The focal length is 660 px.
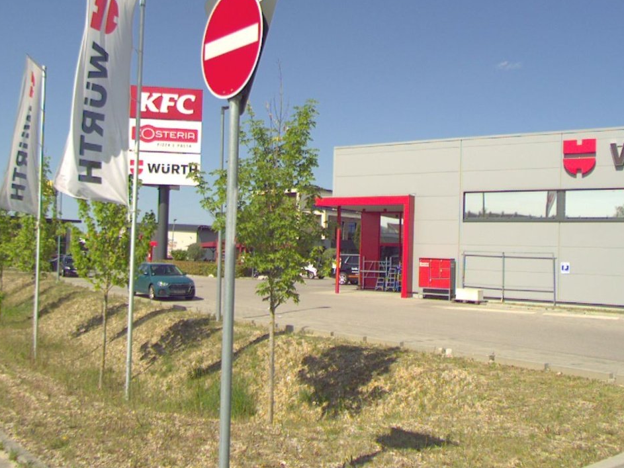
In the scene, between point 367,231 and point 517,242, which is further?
point 367,231

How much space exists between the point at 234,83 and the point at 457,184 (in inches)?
1000

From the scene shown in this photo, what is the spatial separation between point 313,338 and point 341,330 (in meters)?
1.91

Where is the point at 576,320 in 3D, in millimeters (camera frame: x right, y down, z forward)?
(7934, 2513, 20258)

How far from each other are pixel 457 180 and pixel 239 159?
18941mm

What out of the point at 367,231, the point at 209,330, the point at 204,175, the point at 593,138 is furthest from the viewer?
the point at 367,231

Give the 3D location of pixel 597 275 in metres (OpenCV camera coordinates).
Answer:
(10.71, 1.49, 25.33)

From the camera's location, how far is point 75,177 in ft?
38.5

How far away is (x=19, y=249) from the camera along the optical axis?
20803 mm

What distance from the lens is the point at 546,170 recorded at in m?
26.4

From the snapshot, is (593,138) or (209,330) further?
(593,138)

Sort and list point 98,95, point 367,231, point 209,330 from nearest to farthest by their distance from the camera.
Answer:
point 98,95, point 209,330, point 367,231

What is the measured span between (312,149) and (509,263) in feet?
61.8

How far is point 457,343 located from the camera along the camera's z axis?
1479 cm

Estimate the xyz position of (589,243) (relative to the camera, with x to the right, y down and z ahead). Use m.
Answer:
(10.50, 0.36, 25.48)

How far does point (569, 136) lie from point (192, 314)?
16.0 metres

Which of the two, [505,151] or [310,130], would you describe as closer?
[310,130]

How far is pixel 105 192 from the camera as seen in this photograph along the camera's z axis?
12.0 m

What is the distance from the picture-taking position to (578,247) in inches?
1011

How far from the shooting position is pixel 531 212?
2674 centimetres

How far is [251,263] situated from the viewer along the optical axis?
411 inches

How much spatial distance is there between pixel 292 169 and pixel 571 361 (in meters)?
6.30

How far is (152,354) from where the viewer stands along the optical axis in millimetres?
17261
